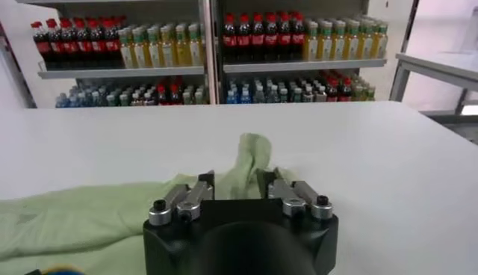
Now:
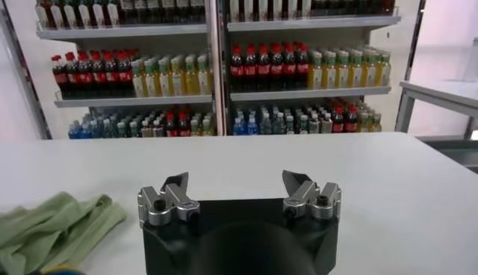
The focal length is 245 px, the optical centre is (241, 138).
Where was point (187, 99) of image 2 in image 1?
[179, 71]
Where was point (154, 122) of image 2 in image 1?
[145, 95]
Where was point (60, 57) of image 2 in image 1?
[40, 24]
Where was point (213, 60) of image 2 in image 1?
[205, 30]
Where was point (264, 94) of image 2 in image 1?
[257, 66]
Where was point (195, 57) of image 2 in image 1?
[186, 26]
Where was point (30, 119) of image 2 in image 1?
[15, 92]
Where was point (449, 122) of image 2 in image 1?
[441, 97]
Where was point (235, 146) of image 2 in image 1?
[228, 115]
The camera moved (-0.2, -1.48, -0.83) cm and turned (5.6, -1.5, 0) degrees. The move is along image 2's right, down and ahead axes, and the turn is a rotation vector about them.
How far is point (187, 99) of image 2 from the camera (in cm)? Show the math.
In image 1: (179, 71)
Lens distortion: small
Corrected for the turn = (179, 71) rotated by (-5.6, 1.5, 0) degrees = (187, 96)
Shift in y = 96 - 99 = -3 px, too small to triangulate
Estimated depth: about 134.2 cm
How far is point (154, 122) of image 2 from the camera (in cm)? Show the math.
In image 1: (145, 95)
Lens distortion: small
Corrected for the turn = (145, 95) rotated by (-5.6, 1.5, 0) degrees = (153, 120)
Shift in y = 120 - 122 = -2 px, too small to triangulate
Estimated depth: about 140.7 cm
